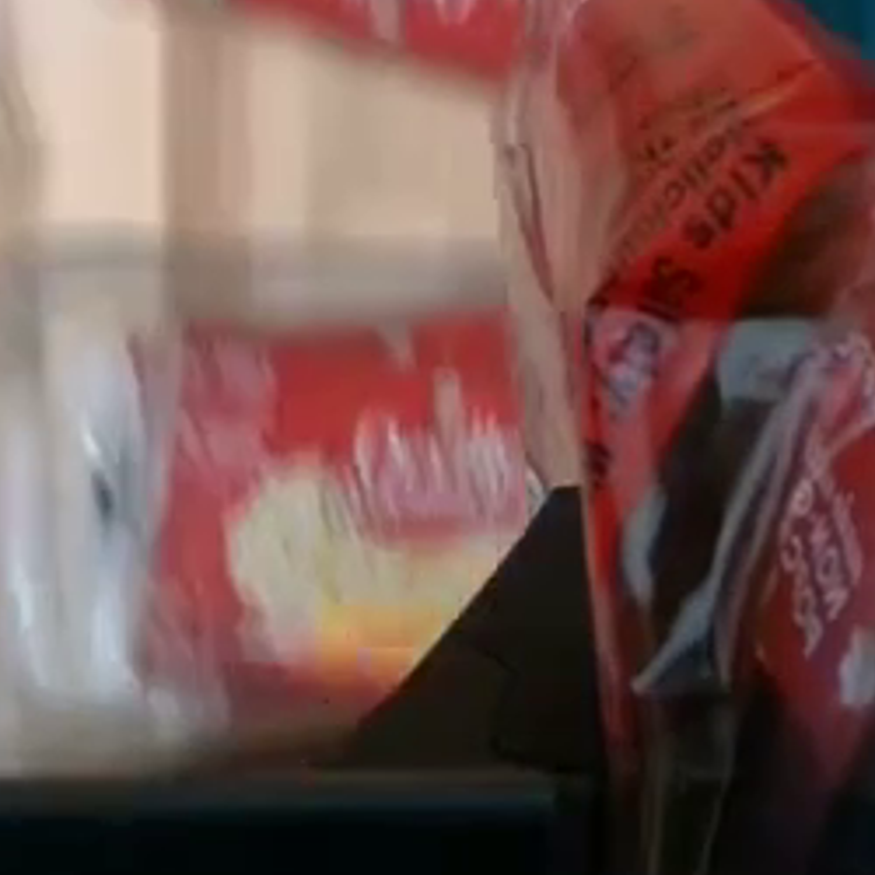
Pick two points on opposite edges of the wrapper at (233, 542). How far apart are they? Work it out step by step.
Physical span ~ 16.2 cm
Opposite edges: (228, 258), (238, 741)
Apparent span = sqrt((238 - 228)**2 + (741 - 258)**2) = 483 px
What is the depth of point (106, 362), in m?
0.353
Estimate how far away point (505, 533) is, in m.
0.366
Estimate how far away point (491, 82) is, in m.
0.384
